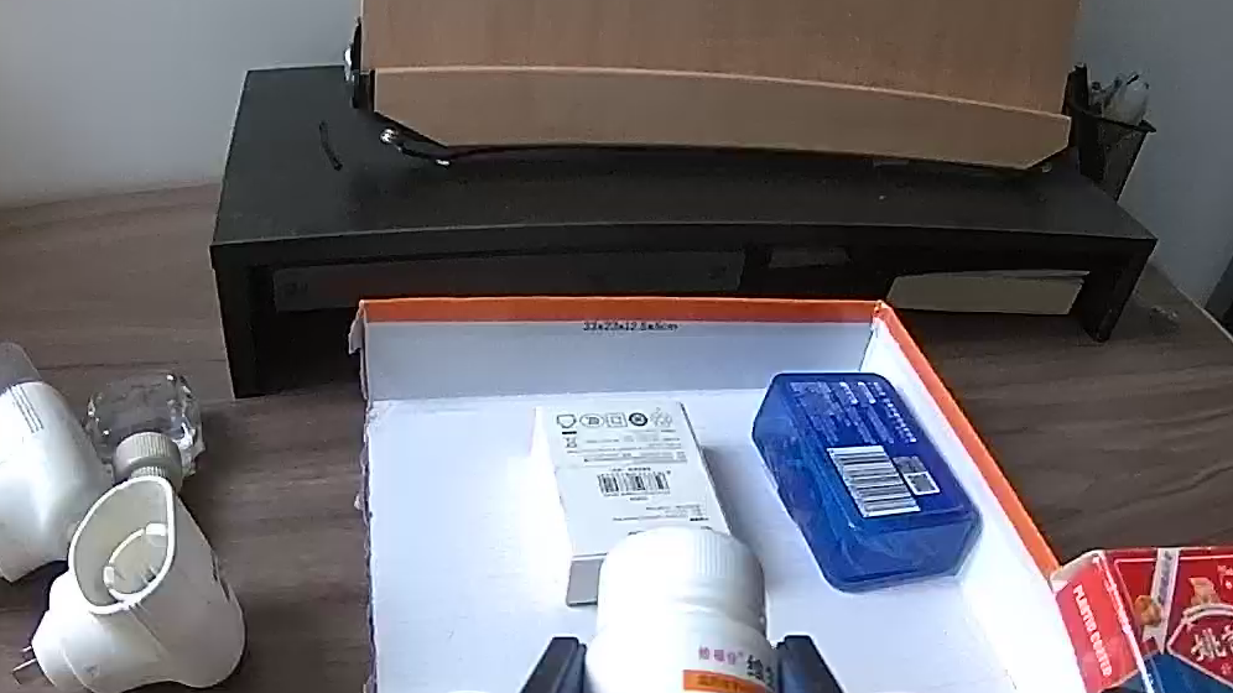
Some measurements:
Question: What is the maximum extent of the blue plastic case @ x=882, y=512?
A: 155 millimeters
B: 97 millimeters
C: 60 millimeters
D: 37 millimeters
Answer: B

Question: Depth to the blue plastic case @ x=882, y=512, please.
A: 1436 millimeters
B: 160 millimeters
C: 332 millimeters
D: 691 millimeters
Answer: C

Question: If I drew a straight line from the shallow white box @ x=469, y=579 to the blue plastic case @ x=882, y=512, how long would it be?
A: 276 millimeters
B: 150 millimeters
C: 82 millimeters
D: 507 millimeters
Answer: B

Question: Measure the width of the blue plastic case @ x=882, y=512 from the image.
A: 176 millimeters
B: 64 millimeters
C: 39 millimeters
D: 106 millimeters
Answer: B

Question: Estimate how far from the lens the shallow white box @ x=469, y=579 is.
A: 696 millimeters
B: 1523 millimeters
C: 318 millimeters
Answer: C

